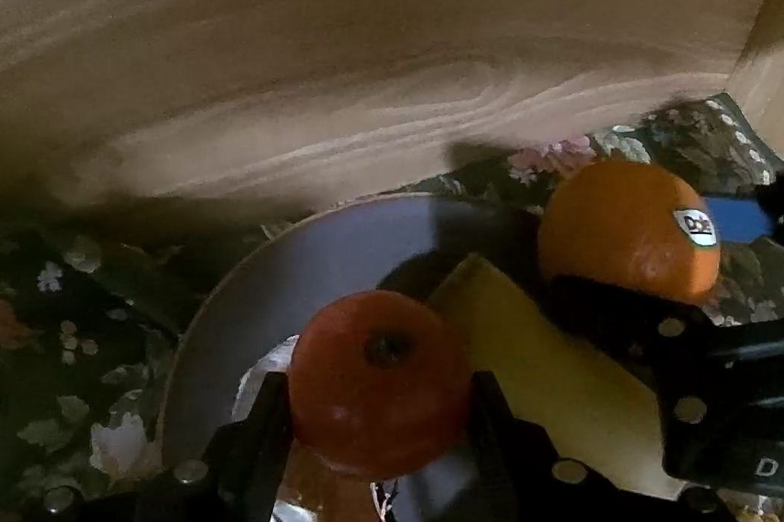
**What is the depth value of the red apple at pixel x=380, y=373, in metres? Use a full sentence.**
From the lens, the red apple at pixel x=380, y=373 is about 0.096 metres away.

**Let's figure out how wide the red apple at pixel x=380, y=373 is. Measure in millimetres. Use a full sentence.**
The estimated width of the red apple at pixel x=380, y=373 is 42 millimetres.

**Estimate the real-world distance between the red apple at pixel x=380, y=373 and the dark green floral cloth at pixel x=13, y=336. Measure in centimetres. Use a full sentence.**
The straight-line distance between the red apple at pixel x=380, y=373 and the dark green floral cloth at pixel x=13, y=336 is 11.4 centimetres.

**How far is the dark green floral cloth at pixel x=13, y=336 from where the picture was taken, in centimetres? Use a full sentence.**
The estimated depth of the dark green floral cloth at pixel x=13, y=336 from the camera is 10.8 centimetres.

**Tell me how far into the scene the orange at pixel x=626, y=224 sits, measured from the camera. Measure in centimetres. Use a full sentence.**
The camera is separated from the orange at pixel x=626, y=224 by 12.1 centimetres.

